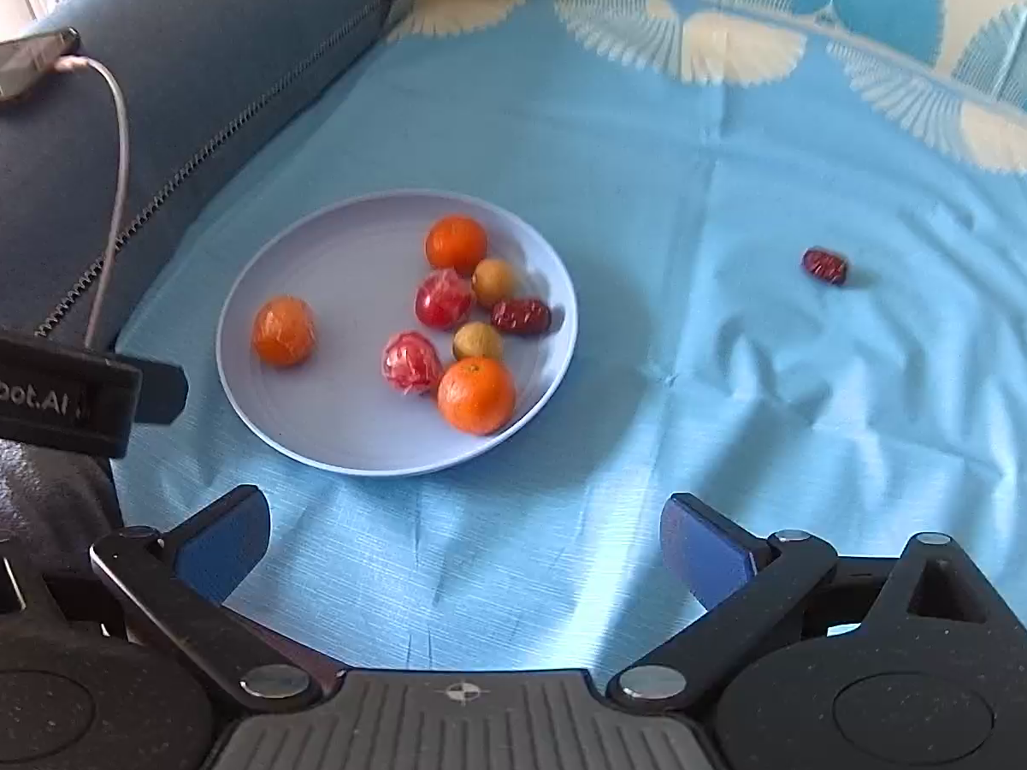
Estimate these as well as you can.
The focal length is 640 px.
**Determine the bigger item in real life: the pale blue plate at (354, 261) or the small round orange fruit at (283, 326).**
the pale blue plate

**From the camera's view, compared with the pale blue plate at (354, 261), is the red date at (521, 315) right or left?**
right

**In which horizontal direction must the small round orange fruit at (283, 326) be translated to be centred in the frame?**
right

